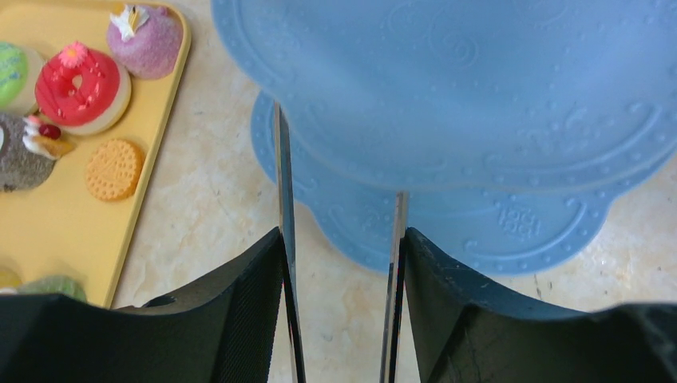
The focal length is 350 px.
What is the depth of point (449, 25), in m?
0.132
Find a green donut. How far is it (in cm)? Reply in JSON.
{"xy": [17, 83], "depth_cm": 27.1}
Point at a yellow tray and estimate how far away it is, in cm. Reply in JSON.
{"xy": [66, 231], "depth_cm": 26.6}
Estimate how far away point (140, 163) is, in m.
0.257
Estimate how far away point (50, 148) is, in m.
0.268
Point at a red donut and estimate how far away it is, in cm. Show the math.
Position in the image: (83, 87)
Edges: (45, 66), (121, 114)
Size in the image = sqrt((121 - 45)^2 + (114 - 66)^2) = 90 px
Actual size: about 6.6 cm
Distance from the camera = focal length * actual size / size in the image = 350 * 6.6 / 90 = 25.7 cm
